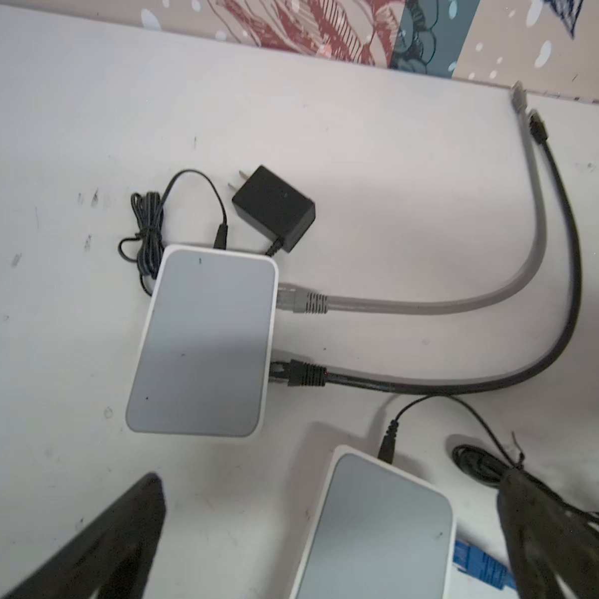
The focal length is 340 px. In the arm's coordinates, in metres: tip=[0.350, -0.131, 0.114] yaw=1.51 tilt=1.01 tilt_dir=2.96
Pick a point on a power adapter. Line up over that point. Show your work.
Power adapter: pixel (272, 205)
Where the gripper would land: (289, 499)
Error right in the image ≈ -0.023 m
Error up in the image ≈ 0.165 m
Image right, in the arm's axes = (cos(yaw), sin(yaw)) = (cos(1.51), sin(1.51)) = (0.061, 0.998)
Image up, in the arm's axes = (-sin(yaw), cos(yaw)) = (-0.998, 0.061)
Move = error right × image right + error up × image up = -0.023 × (0.061, 0.998) + 0.165 × (-0.998, 0.061) = (-0.166, -0.013) m
Goal = tip + move = (0.350, -0.131) + (-0.166, -0.013) = (0.184, -0.144) m
Length of the move = √((-0.166)² + (-0.013)²) = 0.167 m
Lined up before the move (within 0.02 m)? 0.167 ≥ 0.02, so no
